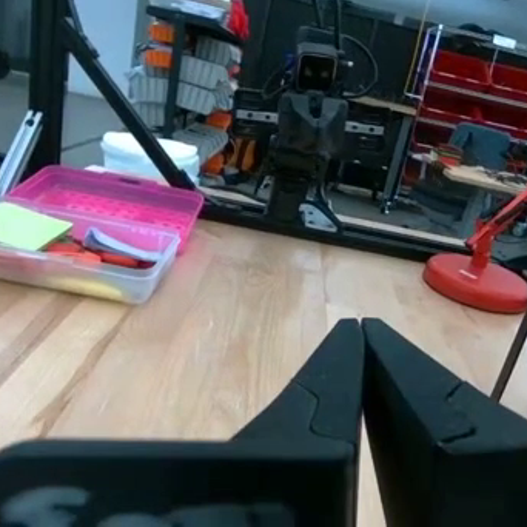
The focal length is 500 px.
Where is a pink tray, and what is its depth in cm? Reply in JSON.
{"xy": [107, 194], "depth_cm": 67.0}
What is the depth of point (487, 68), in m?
4.24
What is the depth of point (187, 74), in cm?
258.4
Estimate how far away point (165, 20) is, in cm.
244.7
